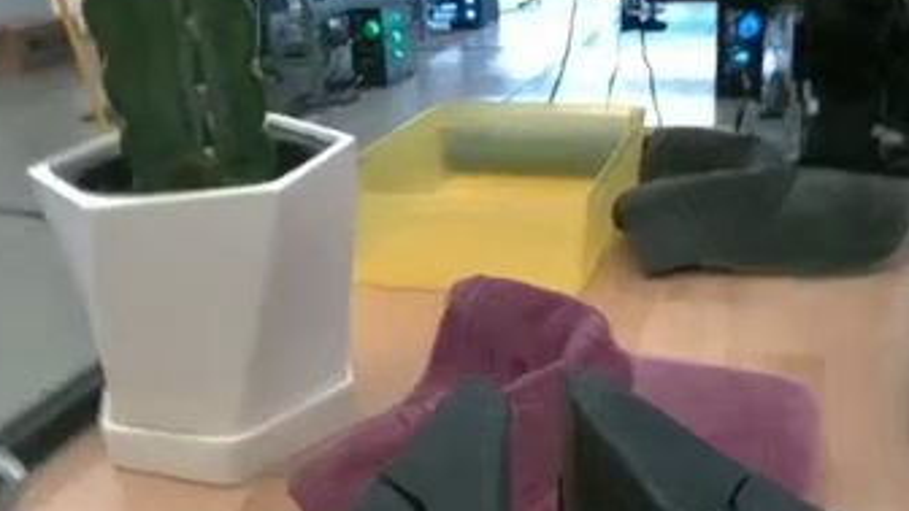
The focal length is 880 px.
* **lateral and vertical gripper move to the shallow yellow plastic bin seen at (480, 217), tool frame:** right by 11 millimeters, down by 117 millimeters
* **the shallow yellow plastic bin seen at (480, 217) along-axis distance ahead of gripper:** 416 millimeters
